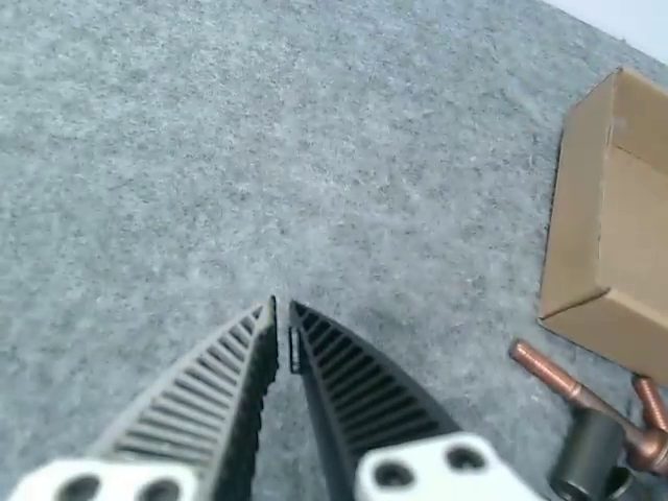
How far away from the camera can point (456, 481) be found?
69mm

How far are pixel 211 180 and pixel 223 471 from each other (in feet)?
0.594

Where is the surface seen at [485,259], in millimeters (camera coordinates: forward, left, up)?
(269, -91, -6)

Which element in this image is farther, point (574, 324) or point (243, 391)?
point (574, 324)

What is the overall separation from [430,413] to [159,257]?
16.4 centimetres

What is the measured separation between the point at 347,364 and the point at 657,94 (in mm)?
309

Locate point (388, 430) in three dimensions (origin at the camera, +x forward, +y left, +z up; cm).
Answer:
(8.6, -1.2, -3.3)

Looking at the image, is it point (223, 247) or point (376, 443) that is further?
point (223, 247)

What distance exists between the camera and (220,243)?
9.00 inches

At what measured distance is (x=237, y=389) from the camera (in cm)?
9.4

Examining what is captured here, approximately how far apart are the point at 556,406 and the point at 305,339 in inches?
7.45

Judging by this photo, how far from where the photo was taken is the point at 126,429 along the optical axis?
0.084m

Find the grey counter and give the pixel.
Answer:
[158,125]

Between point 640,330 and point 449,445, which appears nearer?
point 449,445

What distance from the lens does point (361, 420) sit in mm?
89

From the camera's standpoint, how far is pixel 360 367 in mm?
104

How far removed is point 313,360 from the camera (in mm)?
108

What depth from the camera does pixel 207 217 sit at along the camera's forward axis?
0.232 meters
